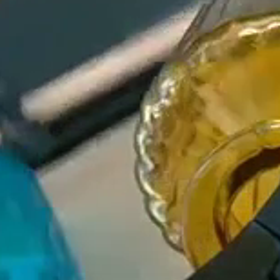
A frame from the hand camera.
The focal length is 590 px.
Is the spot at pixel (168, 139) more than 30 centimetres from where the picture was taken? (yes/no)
No.
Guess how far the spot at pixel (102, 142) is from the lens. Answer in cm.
33.7 centimetres.
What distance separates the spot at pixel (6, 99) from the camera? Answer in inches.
14.5 inches.
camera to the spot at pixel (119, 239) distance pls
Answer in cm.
31.9 centimetres.
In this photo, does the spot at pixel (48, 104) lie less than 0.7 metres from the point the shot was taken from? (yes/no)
Yes.
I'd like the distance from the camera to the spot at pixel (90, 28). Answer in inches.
53.5 inches.
